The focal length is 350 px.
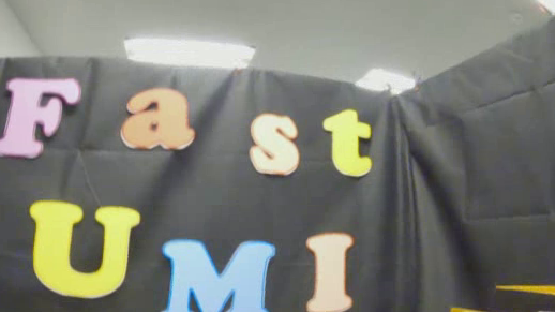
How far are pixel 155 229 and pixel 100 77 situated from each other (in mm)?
678

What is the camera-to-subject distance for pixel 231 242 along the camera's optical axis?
1036 millimetres

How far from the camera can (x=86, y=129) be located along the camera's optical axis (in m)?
1.025

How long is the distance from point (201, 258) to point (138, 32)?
2906 millimetres

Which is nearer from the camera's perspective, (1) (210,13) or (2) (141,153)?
(2) (141,153)

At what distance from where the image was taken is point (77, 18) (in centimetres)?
264.5

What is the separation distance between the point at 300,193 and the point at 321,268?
0.287 meters

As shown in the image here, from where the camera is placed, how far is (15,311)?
0.717 m

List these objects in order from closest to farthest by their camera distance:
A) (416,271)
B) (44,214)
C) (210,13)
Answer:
(44,214) → (416,271) → (210,13)

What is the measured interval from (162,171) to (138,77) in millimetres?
425

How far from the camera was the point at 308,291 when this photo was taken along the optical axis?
1000 millimetres

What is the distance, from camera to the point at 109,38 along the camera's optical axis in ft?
9.883

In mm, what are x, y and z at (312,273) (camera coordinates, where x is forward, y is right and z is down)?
(1033, 131, 413)

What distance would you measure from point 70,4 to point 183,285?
2.973m

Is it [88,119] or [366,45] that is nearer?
[88,119]

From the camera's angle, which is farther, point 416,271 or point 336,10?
point 336,10

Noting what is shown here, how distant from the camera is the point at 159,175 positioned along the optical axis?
41.12 inches

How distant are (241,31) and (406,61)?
73.52 inches

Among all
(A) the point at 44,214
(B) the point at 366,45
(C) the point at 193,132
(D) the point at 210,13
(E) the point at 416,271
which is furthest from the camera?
(B) the point at 366,45

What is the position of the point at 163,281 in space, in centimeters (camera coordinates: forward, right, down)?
(93.9, -33.1, 43.9)

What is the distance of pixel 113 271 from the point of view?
2.885 ft

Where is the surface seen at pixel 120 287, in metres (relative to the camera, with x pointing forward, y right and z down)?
(0.885, -0.455, 0.461)

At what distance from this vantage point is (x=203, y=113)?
3.843ft
